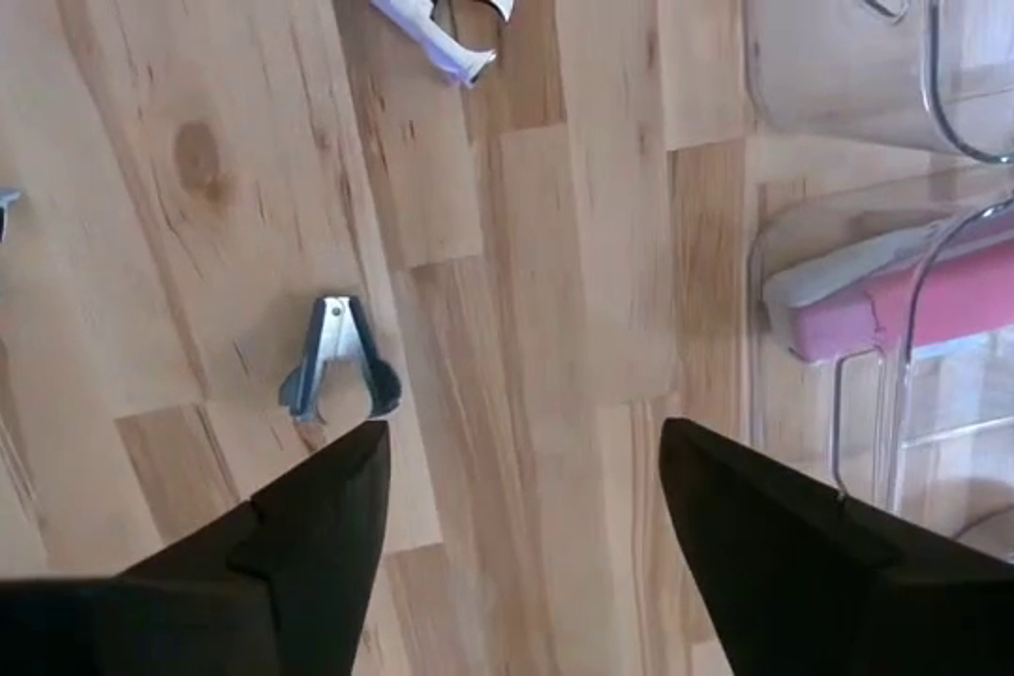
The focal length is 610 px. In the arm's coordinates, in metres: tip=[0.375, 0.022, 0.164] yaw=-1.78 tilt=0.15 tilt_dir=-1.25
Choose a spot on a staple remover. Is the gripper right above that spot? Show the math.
Staple remover: pixel (338, 361)
Spot straight below the gripper: (449, 272)
Offset right in the image ≈ -0.050 m
Offset up in the image ≈ -0.039 m
Image right, in the arm's axes = (cos(yaw), sin(yaw)) = (cos(-1.78), sin(-1.78)) = (-0.208, -0.978)
Image up, in the arm's axes = (-sin(yaw), cos(yaw)) = (0.978, -0.208)
Move = offset right * image right + offset up * image up = -0.050 * (-0.208, -0.978) + (-0.039) * (0.978, -0.208) = (-0.028, 0.057) m
New position = tip + move = (0.375, 0.022) + (-0.028, 0.057) = (0.347, 0.079) m
Distance to move = sqrt((-0.028)^2 + 0.057^2) = 0.064 m
Lined up (within 0.02 m)? 0.064 >= 0.02, so no
